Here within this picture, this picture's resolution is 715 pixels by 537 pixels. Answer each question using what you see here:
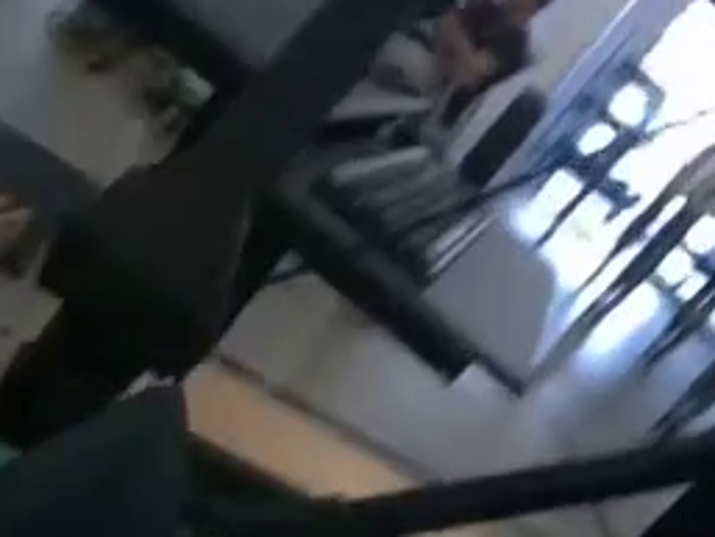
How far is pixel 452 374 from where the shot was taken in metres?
0.897

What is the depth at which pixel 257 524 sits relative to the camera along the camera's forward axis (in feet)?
1.687

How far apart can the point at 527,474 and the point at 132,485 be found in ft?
1.509

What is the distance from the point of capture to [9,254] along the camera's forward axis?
0.574 meters

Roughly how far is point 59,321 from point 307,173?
47.0 centimetres

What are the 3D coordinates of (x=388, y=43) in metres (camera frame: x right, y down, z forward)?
(0.017, -0.124, 0.499)

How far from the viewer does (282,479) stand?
57.9 centimetres

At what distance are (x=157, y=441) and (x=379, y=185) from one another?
0.904 meters

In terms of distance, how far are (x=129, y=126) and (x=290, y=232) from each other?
238.1 cm

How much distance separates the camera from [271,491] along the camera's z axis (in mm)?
550

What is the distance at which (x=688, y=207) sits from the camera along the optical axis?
386.5cm

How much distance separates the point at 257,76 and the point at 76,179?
2.192m

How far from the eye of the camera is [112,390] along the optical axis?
1.578 ft

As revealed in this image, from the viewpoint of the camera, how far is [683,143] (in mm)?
3905

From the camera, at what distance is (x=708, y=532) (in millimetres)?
540

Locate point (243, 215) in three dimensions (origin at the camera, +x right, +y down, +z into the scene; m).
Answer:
(-0.058, -0.027, 0.468)

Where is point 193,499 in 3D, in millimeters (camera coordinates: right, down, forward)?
(-91, 129, 507)
